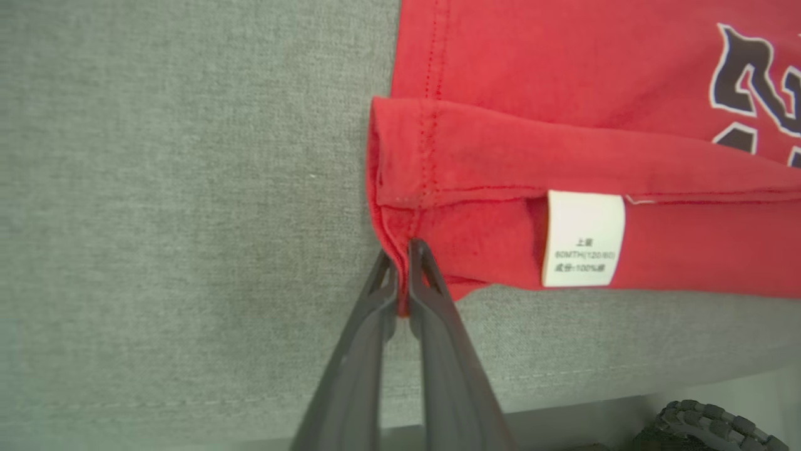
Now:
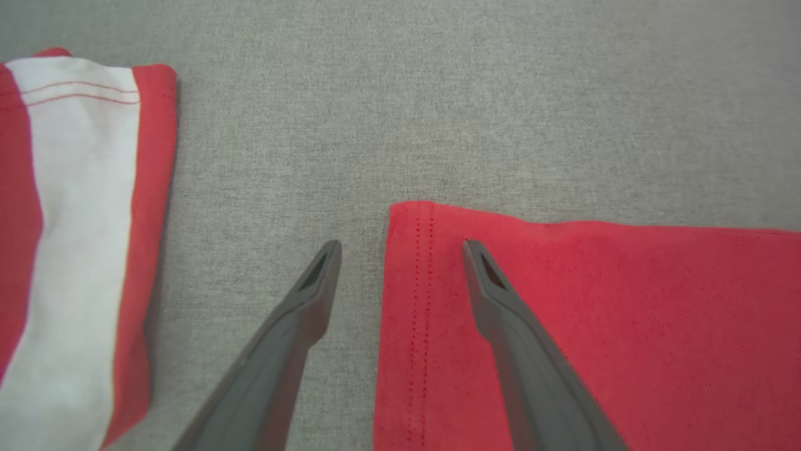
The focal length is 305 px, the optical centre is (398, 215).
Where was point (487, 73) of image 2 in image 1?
out of view
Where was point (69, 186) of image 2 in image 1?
out of view
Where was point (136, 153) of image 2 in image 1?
out of view
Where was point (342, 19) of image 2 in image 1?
out of view
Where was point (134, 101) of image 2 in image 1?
out of view
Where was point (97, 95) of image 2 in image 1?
out of view
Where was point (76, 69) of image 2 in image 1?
out of view
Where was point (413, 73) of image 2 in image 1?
out of view
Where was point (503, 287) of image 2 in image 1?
on the gripper
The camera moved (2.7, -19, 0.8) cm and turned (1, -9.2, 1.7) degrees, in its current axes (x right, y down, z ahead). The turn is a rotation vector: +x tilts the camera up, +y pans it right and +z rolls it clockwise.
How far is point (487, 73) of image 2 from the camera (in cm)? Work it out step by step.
Match in image 1: out of view, so can't triangulate
Estimated depth ≈ 14.0 cm
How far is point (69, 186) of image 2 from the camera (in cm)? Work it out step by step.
Match in image 1: out of view, so can't triangulate
Estimated depth ≈ 11.2 cm
